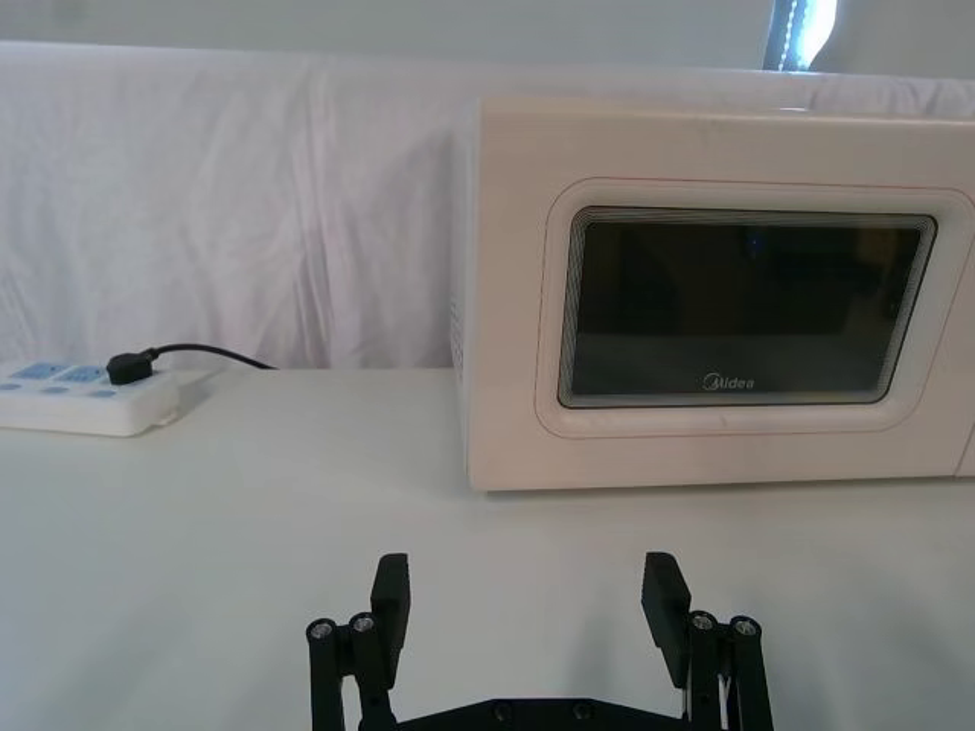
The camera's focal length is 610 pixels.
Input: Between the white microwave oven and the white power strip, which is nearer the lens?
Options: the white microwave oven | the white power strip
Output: the white microwave oven
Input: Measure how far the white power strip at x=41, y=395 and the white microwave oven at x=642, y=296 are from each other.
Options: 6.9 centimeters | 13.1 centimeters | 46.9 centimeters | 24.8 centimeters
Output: 46.9 centimeters
